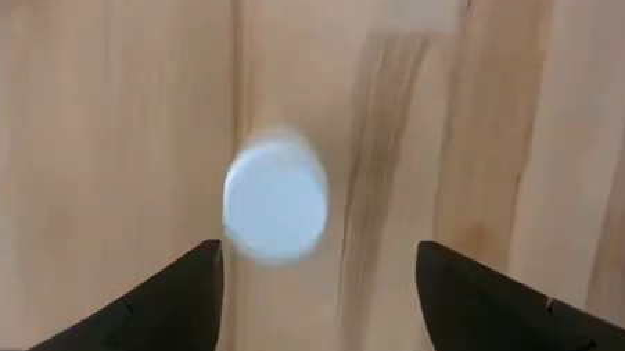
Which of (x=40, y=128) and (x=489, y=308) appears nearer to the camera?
(x=489, y=308)

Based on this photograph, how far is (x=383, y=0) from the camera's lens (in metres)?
0.262

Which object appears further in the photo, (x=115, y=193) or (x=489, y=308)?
(x=115, y=193)

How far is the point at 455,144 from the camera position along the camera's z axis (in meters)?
0.282

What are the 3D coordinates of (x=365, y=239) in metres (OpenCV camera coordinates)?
(0.033, 0.041, 0.289)

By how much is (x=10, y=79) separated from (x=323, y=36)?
187 millimetres

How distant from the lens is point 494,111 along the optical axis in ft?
0.917

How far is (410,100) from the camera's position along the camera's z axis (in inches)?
10.80

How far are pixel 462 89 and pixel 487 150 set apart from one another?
4.1 centimetres

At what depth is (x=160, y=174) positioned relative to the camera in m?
0.271

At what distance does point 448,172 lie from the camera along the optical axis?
285 millimetres

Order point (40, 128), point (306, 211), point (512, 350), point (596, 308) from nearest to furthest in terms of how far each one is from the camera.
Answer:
1. point (512, 350)
2. point (306, 211)
3. point (40, 128)
4. point (596, 308)

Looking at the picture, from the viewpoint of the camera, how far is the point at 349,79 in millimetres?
269

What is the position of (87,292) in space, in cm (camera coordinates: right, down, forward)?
(-14.7, 7.6, 28.2)

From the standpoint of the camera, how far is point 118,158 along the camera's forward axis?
0.876 feet

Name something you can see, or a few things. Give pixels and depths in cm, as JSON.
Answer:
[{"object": "standing pill bottle", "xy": [275, 199], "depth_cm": 20.6}]

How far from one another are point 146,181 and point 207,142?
4.5cm

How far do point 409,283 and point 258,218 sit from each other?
136 millimetres
